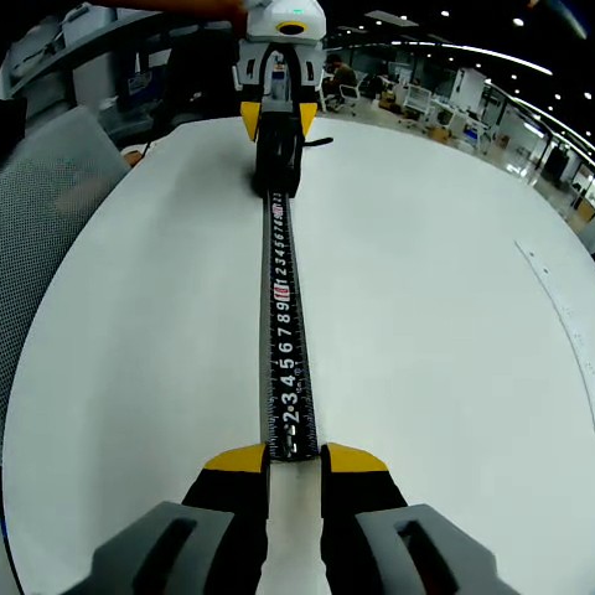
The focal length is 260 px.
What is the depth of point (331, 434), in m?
0.133
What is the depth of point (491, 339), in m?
0.180
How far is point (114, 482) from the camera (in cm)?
10.0
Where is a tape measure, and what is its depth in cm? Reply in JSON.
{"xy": [289, 397], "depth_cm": 13.2}
